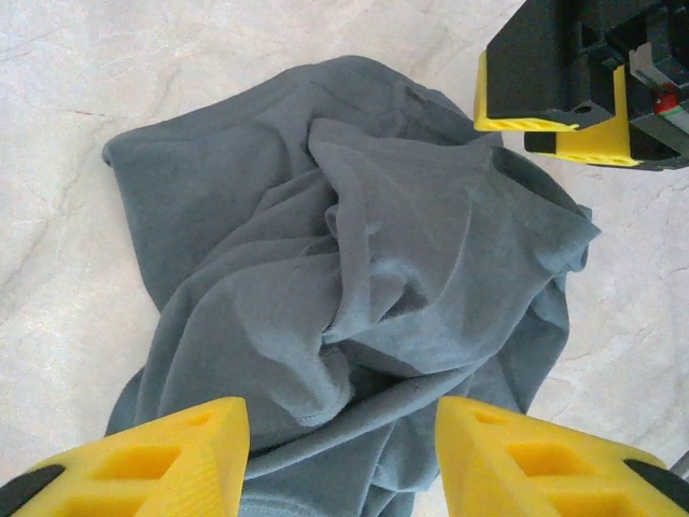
In the gripper's forward direction, the gap from the tips to the wrinkly slate-grey t-shirt at pixel (x=355, y=263) measures 4.0 in.
The arm's lateral step to align the jaws with the wrinkly slate-grey t-shirt at pixel (x=355, y=263) is 0.3 in to the right.
